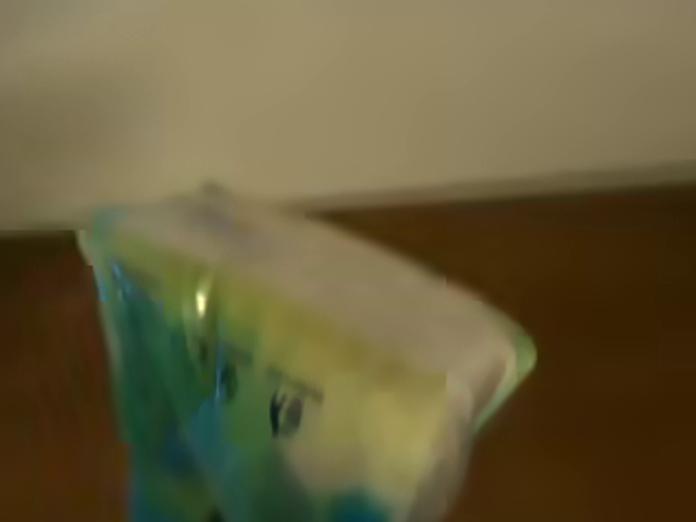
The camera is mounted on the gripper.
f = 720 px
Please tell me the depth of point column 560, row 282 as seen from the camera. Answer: 0.313m
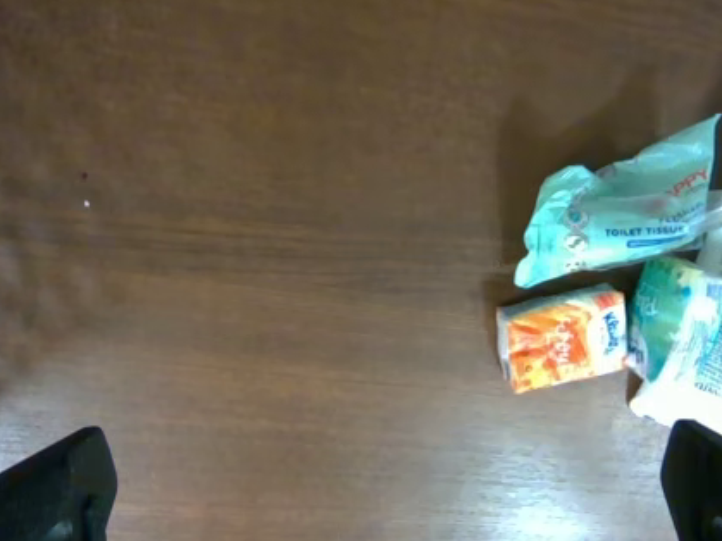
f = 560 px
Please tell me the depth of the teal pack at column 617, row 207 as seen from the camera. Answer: 0.300m
